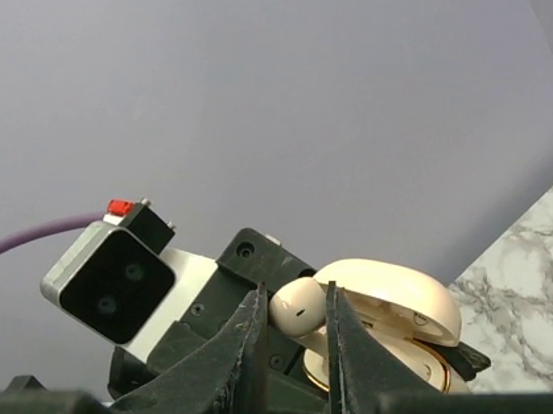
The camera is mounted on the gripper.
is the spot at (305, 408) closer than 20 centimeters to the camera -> Yes.
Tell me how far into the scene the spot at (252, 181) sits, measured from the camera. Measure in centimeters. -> The camera is 72.0 centimeters from the spot at (252, 181).
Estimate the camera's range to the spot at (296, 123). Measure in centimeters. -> Looks like 71.9 centimeters.
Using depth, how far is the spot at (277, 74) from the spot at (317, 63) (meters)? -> The distance is about 0.058 meters.
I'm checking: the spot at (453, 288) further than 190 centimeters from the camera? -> No.
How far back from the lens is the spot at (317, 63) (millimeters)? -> Estimated at 708 millimeters.
